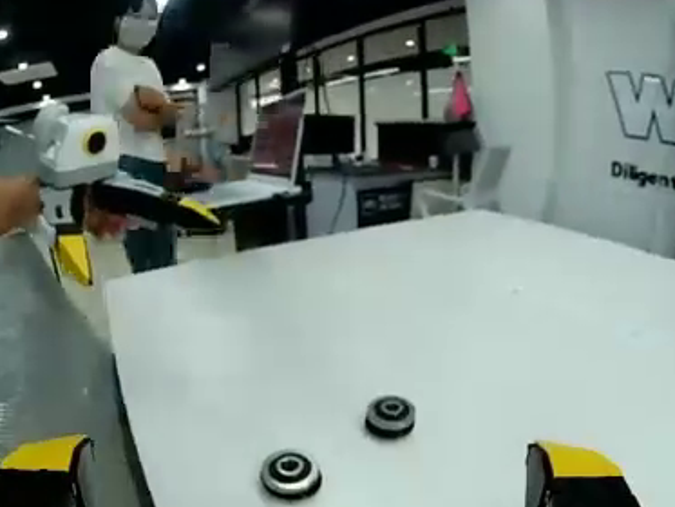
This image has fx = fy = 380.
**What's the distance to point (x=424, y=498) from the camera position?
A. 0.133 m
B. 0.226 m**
B. 0.226 m

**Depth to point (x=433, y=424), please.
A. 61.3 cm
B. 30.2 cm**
B. 30.2 cm

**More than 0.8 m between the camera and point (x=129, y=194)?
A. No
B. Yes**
A. No

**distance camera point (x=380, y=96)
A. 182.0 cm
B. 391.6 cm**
B. 391.6 cm

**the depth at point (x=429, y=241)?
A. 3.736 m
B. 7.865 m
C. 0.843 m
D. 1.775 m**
C. 0.843 m

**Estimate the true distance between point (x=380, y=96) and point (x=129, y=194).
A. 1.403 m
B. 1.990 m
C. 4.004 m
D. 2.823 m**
C. 4.004 m

